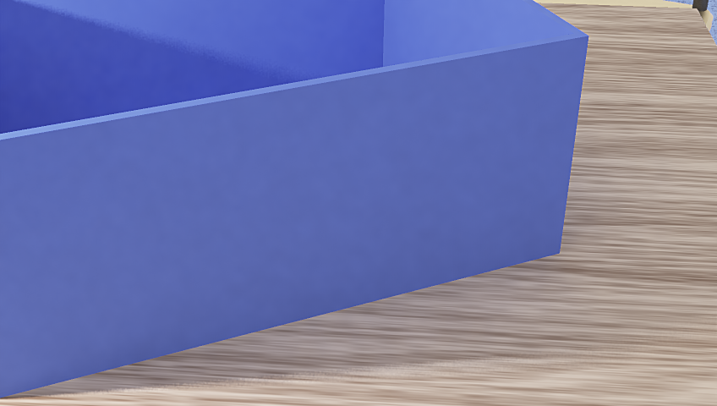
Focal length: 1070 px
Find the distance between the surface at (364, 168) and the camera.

66.8 cm

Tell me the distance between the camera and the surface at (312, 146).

64.4 cm

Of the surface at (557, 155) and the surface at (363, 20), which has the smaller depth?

the surface at (557, 155)

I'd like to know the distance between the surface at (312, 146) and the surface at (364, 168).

4.2 cm

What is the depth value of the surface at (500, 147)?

70.5 cm

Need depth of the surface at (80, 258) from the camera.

61.6 cm

